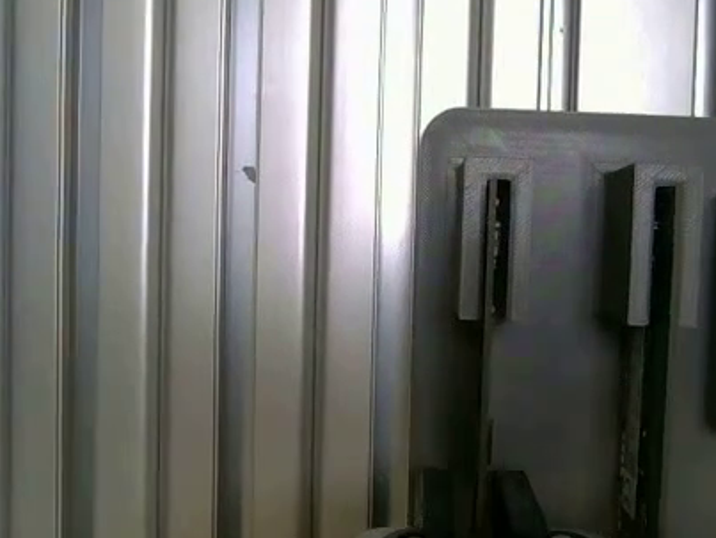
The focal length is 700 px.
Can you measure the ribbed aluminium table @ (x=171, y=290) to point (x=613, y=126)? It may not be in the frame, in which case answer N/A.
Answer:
approximately 11.7 cm
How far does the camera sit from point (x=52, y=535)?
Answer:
approximately 18.4 cm
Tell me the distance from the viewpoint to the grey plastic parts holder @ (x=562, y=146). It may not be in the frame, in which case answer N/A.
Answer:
approximately 16.7 cm
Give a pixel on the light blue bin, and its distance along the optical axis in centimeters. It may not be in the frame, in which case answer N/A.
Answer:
N/A
